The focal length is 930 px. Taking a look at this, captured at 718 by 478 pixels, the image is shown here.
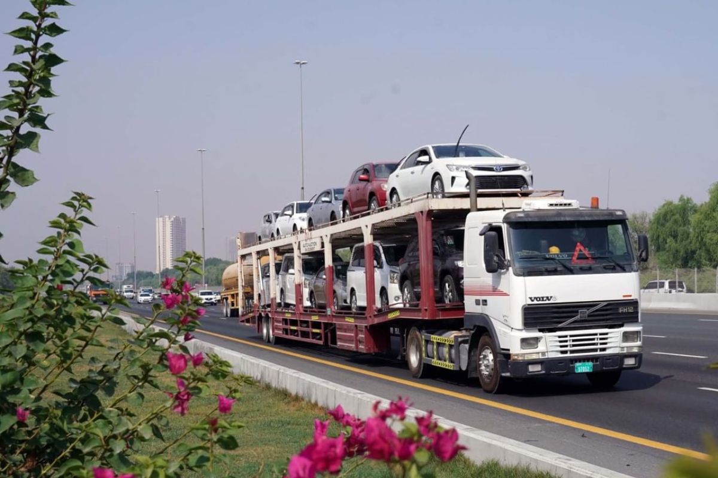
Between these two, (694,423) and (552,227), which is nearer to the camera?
(694,423)

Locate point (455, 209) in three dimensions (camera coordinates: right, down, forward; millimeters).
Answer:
(1610, -497, 15555)

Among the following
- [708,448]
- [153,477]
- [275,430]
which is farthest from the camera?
[275,430]

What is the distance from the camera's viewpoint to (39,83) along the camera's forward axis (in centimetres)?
391

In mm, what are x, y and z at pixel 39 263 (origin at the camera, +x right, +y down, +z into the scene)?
(-1382, 105, 4016)

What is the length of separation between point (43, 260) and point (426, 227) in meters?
11.9

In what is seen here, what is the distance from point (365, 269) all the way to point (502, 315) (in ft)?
19.3

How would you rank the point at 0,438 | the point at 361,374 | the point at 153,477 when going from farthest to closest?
the point at 361,374, the point at 0,438, the point at 153,477

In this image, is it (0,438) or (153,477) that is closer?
(153,477)

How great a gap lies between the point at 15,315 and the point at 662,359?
56.0 feet

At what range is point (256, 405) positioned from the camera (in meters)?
13.0

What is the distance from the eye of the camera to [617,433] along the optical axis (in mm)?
10562

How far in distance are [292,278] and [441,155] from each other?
9.38 meters

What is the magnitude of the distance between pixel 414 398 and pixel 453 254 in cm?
310

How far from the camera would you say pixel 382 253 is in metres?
18.7

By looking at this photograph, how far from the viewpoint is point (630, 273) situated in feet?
45.9

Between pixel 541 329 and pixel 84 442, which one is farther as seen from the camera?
pixel 541 329

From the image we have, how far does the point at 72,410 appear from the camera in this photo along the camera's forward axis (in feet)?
13.3

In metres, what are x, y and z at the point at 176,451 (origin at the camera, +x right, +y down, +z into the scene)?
(-0.71, 0.83, 3.62)

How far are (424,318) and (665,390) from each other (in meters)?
4.03

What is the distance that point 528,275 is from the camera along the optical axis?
13555 millimetres

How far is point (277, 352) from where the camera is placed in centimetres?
2445

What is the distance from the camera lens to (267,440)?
9.93 m
